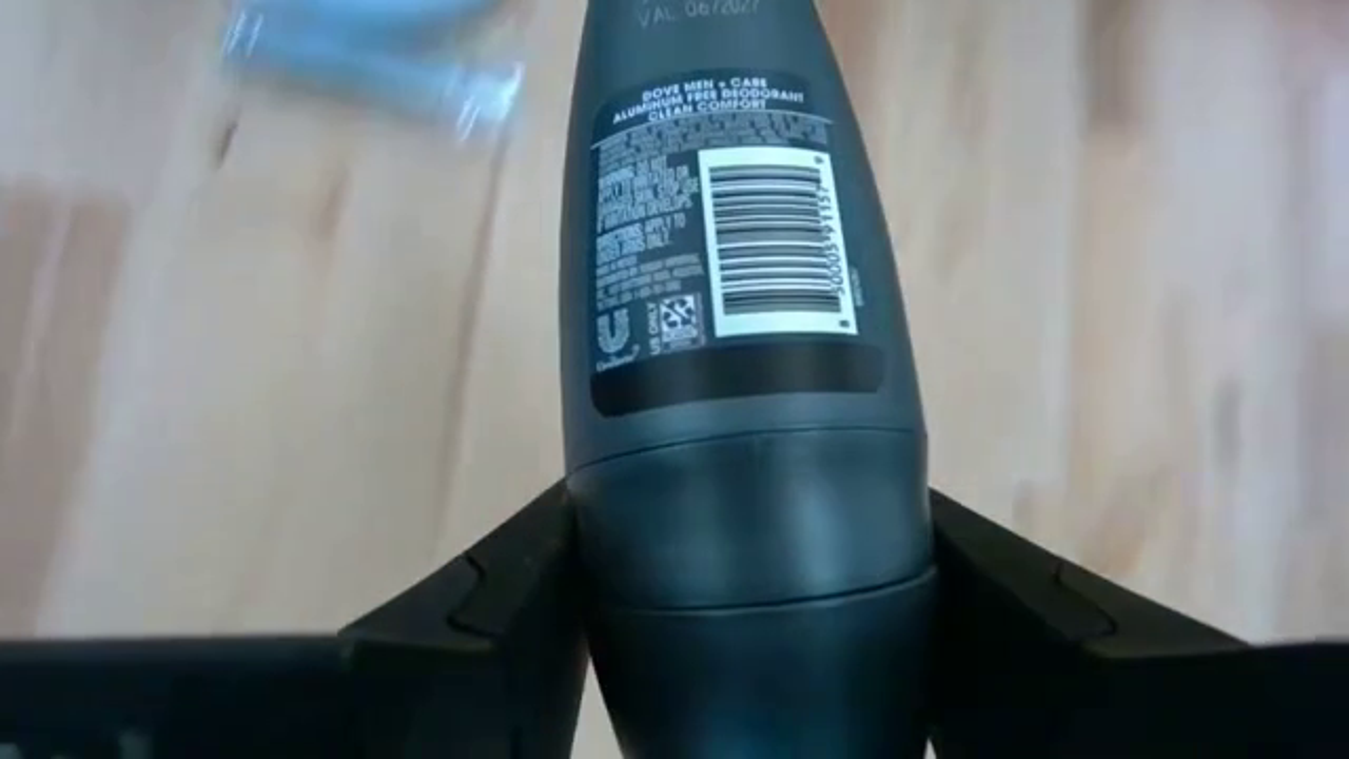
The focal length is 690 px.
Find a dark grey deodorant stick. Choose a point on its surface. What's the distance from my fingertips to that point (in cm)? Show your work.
Where the fingertips would meet: pixel (740, 499), depth ~ 10.9 cm
Dark grey deodorant stick: pixel (736, 277), depth ~ 7.5 cm
Ahead = object depth - fingertip depth = 7.5 - 10.9 = -3.4 cm
Right of the fingertips ~ -0.4 cm
Down from the fingertips ~ -3.0 cm
Total distance = sqrt(ahead**2 + right**2 + down**2) = sqrt((-3.4)**2 + (-0.4)**2 + (-3.0)**2) = 4.6 cm
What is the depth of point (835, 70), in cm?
9.0
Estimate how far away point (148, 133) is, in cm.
19.1
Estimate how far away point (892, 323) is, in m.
0.081
